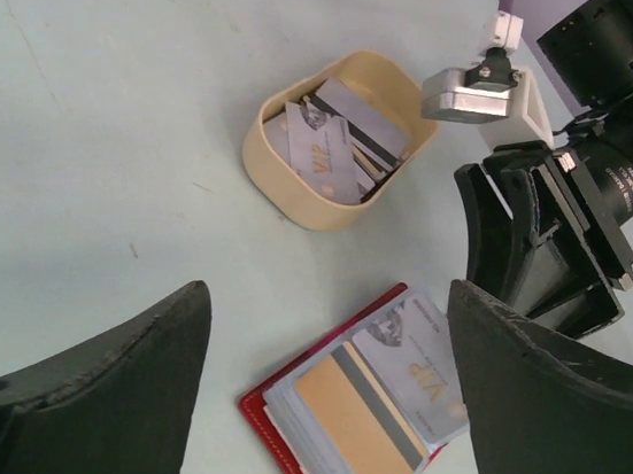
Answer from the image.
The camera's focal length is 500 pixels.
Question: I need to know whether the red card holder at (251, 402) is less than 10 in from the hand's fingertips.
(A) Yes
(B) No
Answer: A

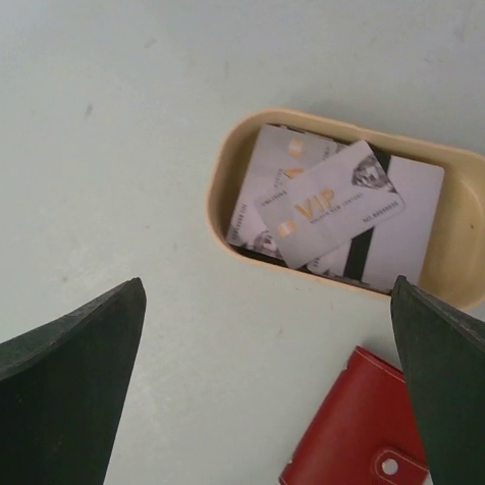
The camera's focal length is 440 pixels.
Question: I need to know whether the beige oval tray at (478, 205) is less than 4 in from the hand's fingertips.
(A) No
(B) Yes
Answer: A

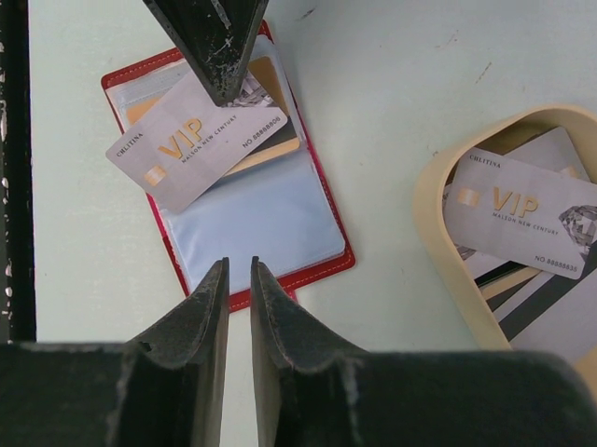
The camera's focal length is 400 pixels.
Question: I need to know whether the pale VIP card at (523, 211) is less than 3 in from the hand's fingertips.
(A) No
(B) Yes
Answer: A

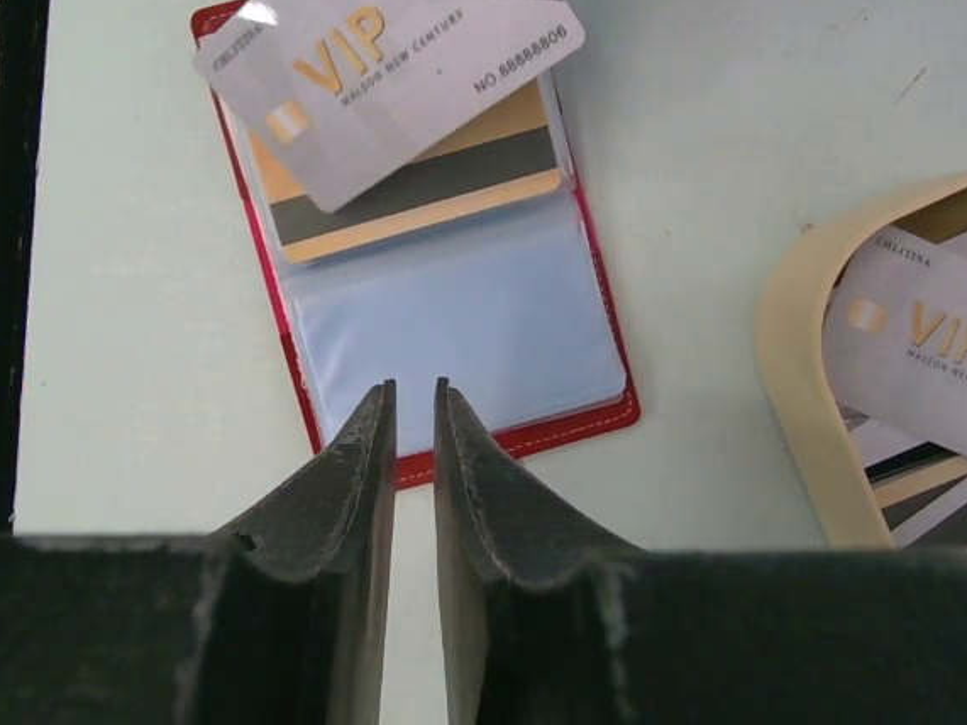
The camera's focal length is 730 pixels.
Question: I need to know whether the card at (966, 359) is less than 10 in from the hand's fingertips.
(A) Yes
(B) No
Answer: A

